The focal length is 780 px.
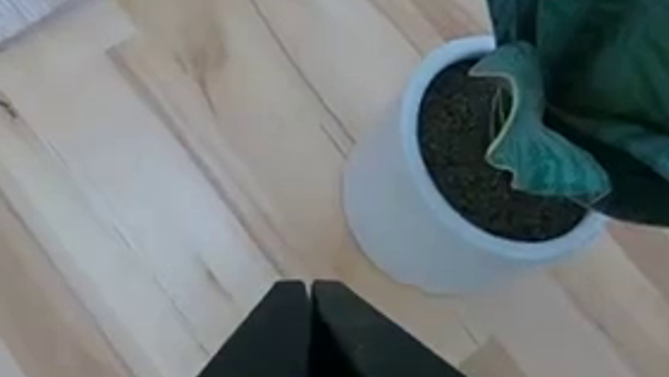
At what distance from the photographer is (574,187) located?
18.8 centimetres

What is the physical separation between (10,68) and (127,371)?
149 millimetres

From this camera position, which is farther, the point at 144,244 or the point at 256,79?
the point at 256,79

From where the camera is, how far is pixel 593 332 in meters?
0.389

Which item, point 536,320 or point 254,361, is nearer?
point 254,361

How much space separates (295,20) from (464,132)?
0.124 meters

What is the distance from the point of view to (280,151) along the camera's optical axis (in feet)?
1.214

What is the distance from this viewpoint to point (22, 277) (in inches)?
12.34

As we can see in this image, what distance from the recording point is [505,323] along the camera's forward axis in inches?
14.83

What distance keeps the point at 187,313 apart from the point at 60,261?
59mm

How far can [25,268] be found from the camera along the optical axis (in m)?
0.315

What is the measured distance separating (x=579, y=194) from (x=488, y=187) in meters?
0.121

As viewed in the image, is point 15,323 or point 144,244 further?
point 144,244

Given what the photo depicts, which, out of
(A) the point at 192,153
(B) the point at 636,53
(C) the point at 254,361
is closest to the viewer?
(C) the point at 254,361

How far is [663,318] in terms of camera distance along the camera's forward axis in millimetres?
404

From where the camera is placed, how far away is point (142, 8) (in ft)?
1.221

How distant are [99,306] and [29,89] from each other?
106 millimetres

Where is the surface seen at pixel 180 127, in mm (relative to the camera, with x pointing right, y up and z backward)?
(-73, 29, -358)

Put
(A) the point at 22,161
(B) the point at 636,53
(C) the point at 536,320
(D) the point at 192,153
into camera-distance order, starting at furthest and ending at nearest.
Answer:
(C) the point at 536,320, (D) the point at 192,153, (A) the point at 22,161, (B) the point at 636,53

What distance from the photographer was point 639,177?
233 mm

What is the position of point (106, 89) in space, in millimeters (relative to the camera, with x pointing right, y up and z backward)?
(-108, 47, -353)

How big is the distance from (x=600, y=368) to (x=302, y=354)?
1.104 ft

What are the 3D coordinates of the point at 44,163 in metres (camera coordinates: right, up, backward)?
(-0.130, 0.011, -0.332)
